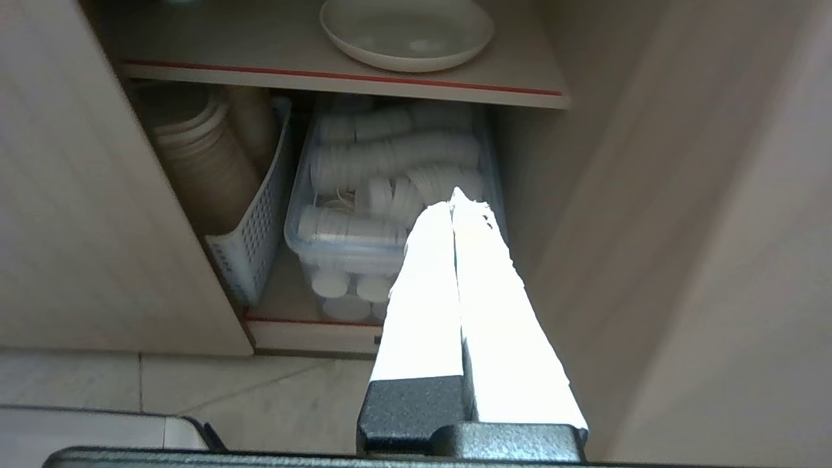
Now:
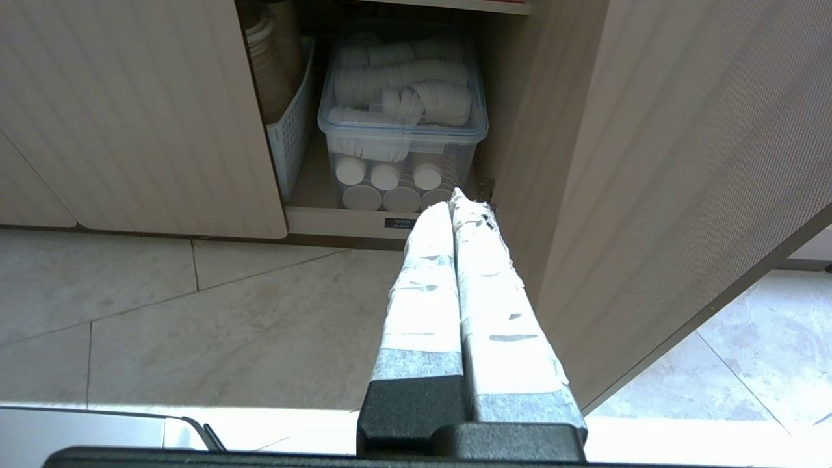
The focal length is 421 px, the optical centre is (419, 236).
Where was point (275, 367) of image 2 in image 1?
out of view
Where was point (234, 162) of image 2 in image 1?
[175, 290]
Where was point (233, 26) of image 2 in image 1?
[143, 151]
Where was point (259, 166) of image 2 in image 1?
[207, 294]
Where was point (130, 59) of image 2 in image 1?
[4, 187]
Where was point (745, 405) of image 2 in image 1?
out of view
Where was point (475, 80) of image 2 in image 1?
[488, 162]
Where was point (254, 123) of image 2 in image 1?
[193, 254]
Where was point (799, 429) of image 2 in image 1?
out of view
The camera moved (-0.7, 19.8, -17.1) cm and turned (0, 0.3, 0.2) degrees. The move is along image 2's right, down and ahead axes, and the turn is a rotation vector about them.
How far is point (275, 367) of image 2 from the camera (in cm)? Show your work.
Same point in image 1: out of view, so can't triangulate
Estimated depth ~ 75.2 cm
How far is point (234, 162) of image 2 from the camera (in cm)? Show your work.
Same point in image 1: (175, 290)
Lens distortion: small
Corrected for the turn = (175, 290) rotated by (0, -0.3, -0.2) degrees = (172, 291)
Shift in y = 291 - 162 = 129 px
Pixels from centre = 291 - 236 = 55 px
Depth = (focal length * move down - pixels from centre * move ahead) / shift = (421 * 19.8 - 55 * (-17.1)) / 129 = (8335.8 - (-940.5)) / 129 = 9276.3 / 129 = 71.9 cm
